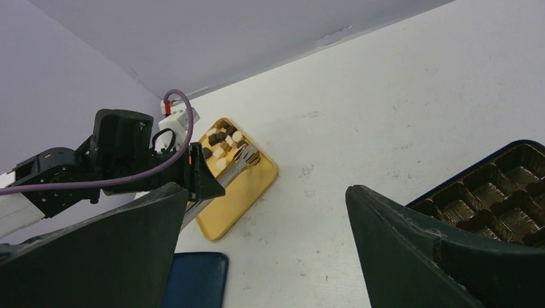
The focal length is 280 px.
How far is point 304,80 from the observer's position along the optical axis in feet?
2.297

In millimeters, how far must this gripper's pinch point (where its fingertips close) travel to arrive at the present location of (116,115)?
298

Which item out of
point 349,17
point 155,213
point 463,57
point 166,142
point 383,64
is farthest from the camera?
point 349,17

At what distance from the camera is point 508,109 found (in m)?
0.414

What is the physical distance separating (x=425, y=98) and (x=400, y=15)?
0.261 metres

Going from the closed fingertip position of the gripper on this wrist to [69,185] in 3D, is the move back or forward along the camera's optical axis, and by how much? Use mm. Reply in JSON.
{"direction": "forward", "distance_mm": 176}

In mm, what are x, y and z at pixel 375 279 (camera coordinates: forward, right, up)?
(112, 42, -51)

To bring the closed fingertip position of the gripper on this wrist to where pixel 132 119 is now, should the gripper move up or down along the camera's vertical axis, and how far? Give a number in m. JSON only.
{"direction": "up", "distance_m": 0.064}

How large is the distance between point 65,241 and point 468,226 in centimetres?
42.2

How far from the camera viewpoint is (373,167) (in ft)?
1.598

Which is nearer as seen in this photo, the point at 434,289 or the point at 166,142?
the point at 434,289

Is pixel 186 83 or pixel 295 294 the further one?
pixel 186 83

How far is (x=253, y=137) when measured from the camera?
0.700 metres

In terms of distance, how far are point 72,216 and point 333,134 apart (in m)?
0.728

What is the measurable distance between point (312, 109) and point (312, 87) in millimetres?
69

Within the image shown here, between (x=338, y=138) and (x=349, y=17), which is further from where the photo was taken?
(x=349, y=17)

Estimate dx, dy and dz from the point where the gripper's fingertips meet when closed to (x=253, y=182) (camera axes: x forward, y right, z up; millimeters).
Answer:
(469, -35, -46)

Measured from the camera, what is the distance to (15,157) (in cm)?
67.4

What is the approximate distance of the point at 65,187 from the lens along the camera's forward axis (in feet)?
1.064

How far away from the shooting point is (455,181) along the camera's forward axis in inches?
14.11

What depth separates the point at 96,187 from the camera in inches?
13.93

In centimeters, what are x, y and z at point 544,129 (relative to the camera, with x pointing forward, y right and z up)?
(37.8, 37.5, 3.3)

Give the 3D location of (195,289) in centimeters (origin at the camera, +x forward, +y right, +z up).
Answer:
(55.9, -15.2, -27.3)

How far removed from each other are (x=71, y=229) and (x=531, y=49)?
625mm

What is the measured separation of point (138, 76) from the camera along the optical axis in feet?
3.182

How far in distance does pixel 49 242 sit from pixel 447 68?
0.602m

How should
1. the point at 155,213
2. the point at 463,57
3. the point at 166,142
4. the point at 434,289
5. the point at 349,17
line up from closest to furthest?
1. the point at 434,289
2. the point at 155,213
3. the point at 166,142
4. the point at 463,57
5. the point at 349,17
